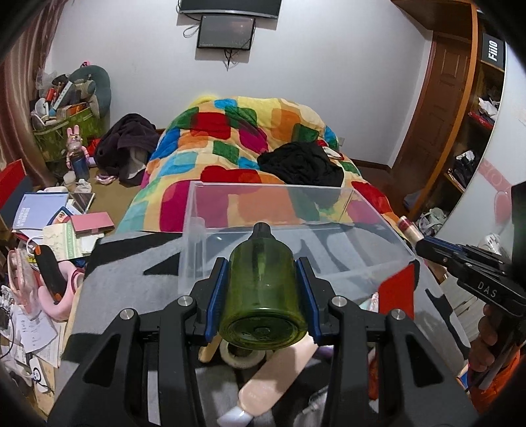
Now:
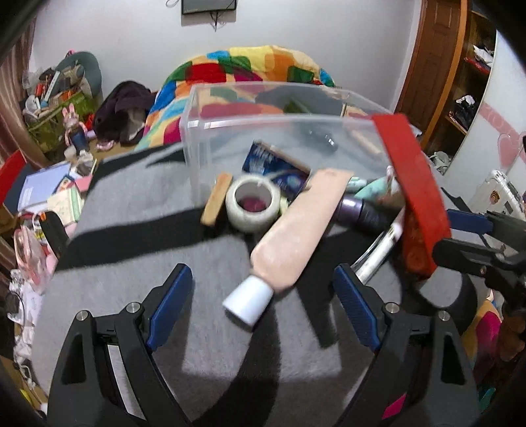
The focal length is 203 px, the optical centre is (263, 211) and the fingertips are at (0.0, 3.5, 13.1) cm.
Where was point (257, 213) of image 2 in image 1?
[245, 362]
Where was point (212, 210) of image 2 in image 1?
[208, 354]
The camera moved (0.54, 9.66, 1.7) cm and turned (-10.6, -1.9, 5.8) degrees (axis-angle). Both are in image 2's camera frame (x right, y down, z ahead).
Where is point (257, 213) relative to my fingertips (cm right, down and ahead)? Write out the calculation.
Same point in image 1: (245, 362)
Lens distortion: too large to triangulate
Depth by eye ≈ 13.5 cm
Right of the camera = (x - centre x) × depth / focal length = (257 - 263) × 13.5 / 203 = -0.4 cm
Down from the camera = (y - centre y) × depth / focal length = (213 - 211) × 13.5 / 203 = 0.1 cm
Offset = (right, down, depth) - fingertips = (-0.4, 0.1, 13.5) - (0.0, 3.5, 13.1) = (-0.4, -3.4, 0.4) cm
Would the fingertips close on that exact spot? no
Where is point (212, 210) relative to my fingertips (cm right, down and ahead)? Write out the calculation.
Same point in image 1: (208, 354)
Lens distortion: too large to triangulate
Depth by eye ≈ 13.7 cm
Right of the camera = (x - centre x) × depth / focal length = (212 - 263) × 13.7 / 203 = -3.4 cm
Down from the camera = (y - centre y) × depth / focal length = (210 - 211) × 13.7 / 203 = -0.1 cm
Offset = (right, down, depth) - fingertips = (-3.4, -0.1, 13.7) - (0.0, 3.5, 13.1) = (-3.4, -3.6, 0.6) cm
Would the fingertips close on that exact spot? no
